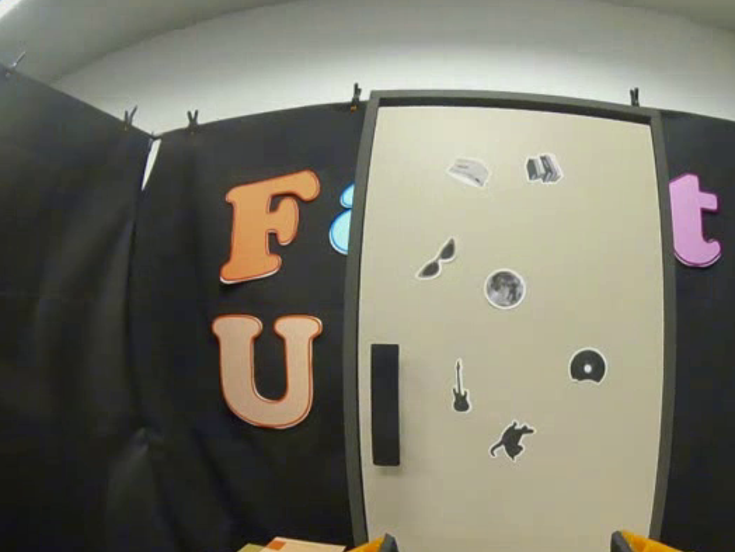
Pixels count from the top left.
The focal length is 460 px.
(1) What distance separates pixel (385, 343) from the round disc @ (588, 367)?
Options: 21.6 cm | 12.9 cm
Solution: 21.6 cm
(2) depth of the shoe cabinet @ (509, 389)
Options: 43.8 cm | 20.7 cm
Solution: 43.8 cm
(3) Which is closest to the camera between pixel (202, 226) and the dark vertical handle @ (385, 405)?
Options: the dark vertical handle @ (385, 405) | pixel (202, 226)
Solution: the dark vertical handle @ (385, 405)
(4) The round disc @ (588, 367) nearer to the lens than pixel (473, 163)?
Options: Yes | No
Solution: Yes
